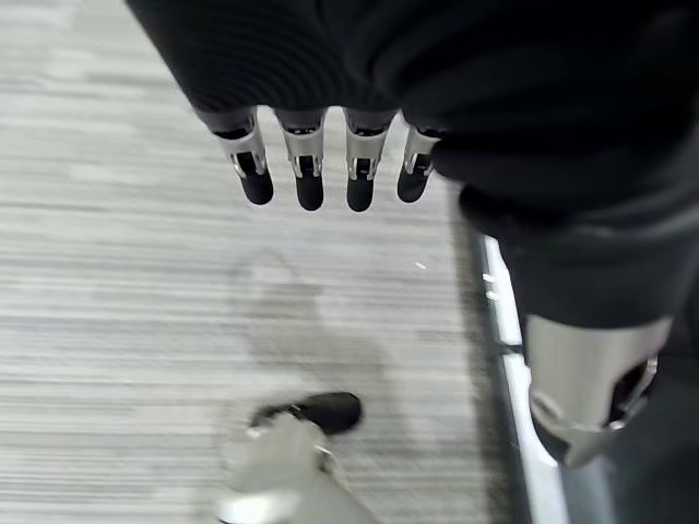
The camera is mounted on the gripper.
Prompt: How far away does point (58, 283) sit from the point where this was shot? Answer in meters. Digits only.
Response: 0.608

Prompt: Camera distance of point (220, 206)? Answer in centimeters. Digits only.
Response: 68.7

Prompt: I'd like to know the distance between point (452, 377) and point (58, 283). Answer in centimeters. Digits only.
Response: 73.4

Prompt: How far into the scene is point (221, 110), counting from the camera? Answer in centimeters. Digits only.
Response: 9.4

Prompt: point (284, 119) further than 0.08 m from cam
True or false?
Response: true

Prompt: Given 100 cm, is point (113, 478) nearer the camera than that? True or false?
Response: true

